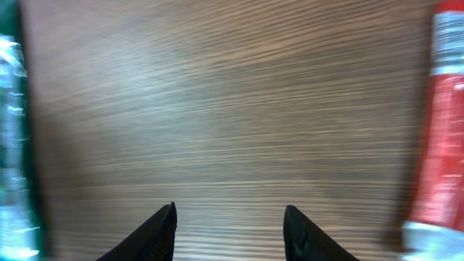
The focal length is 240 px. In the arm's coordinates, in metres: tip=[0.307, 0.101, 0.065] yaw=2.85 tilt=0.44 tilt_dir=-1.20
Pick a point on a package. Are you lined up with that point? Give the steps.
Package: at (433, 225)
Going straight down, the gripper lands at: (260, 169)
Error right in the picture ≈ 0.101 m
Error up in the picture ≈ -0.022 m
Picture right, in the arm's axes = (cos(yaw), sin(yaw)) = (cos(2.85), sin(2.85)) = (-0.958, 0.287)
Picture up, in the arm's axes = (-sin(yaw), cos(yaw)) = (-0.287, -0.958)
Move = error right · picture right + error up · picture up = 0.101 · (-0.958, 0.287) + (-0.022) · (-0.287, -0.958) = (-0.090, 0.050) m
Target = tip + move = (0.307, 0.101) + (-0.090, 0.050) = (0.217, 0.151) m
Length of the move = √((-0.090)² + 0.050²) = 0.103 m
Lined up (within 0.02 m)? 0.103 ≥ 0.02, so no
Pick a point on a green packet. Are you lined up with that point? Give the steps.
Green packet: at (22, 228)
Going straight down, the gripper lands at: (260, 169)
Error right in the picture ≈ -0.248 m
Error up in the picture ≈ -0.082 m
Picture right, in the arm's axes = (cos(yaw), sin(yaw)) = (cos(2.85), sin(2.85)) = (-0.958, 0.287)
Picture up, in the arm's axes = (-sin(yaw), cos(yaw)) = (-0.287, -0.958)
Move = error right · picture right + error up · picture up = -0.248 · (-0.958, 0.287) + (-0.082) · (-0.287, -0.958) = (0.261, 0.007) m
Target = tip + move = (0.307, 0.101) + (0.261, 0.007) = (0.568, 0.108) m
Length of the move = √(0.261² + 0.007²) = 0.261 m
Lined up (within 0.02 m)? 0.261 ≥ 0.02, so no
